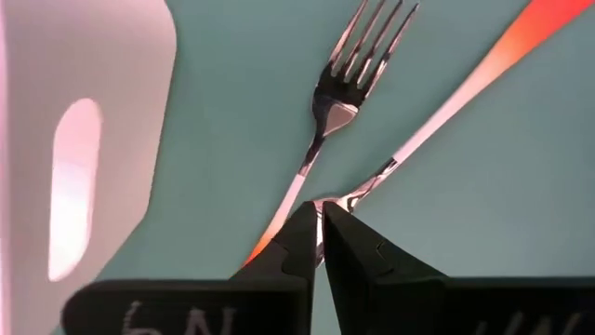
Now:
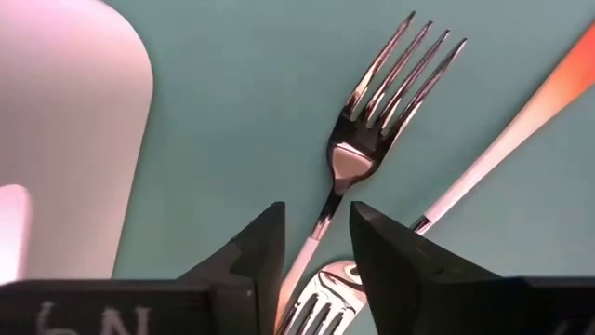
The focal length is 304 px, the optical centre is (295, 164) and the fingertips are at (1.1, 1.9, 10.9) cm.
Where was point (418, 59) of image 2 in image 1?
[384, 22]
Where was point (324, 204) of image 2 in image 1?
[310, 146]
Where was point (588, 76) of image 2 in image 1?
[533, 39]
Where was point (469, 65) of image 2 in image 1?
[429, 23]
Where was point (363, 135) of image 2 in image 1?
[342, 88]
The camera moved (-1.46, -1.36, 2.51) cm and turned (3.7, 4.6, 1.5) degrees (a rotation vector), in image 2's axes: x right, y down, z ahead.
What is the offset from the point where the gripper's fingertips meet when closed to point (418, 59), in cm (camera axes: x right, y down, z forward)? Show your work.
Match in image 1: (384, 22)
Lens distortion: small
Without the rotation = (384, 22) rotated by (-3.7, -4.6, -1.5) degrees = (353, 46)
Parallax in x = 353 − 418 = -65 px
Pixels from centre = 353 − 295 = 58 px
Depth = (focal length × move right − pixels from centre × move ahead) / parallax = (304 × (-1.46) − 58 × 2.51) / (-65) = (-443.84 − 145.58) / (-65) = -589.42 / (-65) = 9.1 cm
Right of the camera = (x − centre x) × depth / focal length = (418 − 295) × 9.1 / 304 = 3.7 cm
Down from the camera = (y − centre y) × depth / focal length = (59 − 164) × 9.1 / 304 = -3.1 cm
From the fingertips = (right, down, depth) − fingertips = (3.7, -3.1, 9.1) − (1.1, 1.9, 10.9) = (2.6, -5.0, -1.8) cm
Between the fingers? no
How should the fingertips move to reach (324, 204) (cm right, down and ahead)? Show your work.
Match in image 1: (310, 146)
Lens distortion: small
Without the rotation = (310, 146) rotated by (-3.7, -4.6, -1.5) degrees = (285, 166)
Parallax in x = 285 − 324 = -39 px
Pixels from centre = 285 − 295 = -10 px
Depth = (focal length × move right − pixels from centre × move ahead) / parallax = (304 × (-1.46) − (-10) × 2.51) / (-39) = (-443.84 − (-25.1)) / (-39) = -418.74 / (-39) = 10.7 cm
Right of the camera = (x − centre x) × depth / focal length = (324 − 295) × 10.7 / 304 = 1.0 cm
Down from the camera = (y − centre y) × depth / focal length = (204 − 164) × 10.7 / 304 = 1.4 cm
From the fingertips = (right, down, depth) − fingertips = (1.0, 1.4, 10.7) − (1.1, 1.9, 10.9) = (-0.1, -0.5, -0.2) cm
Between the fingers? yes
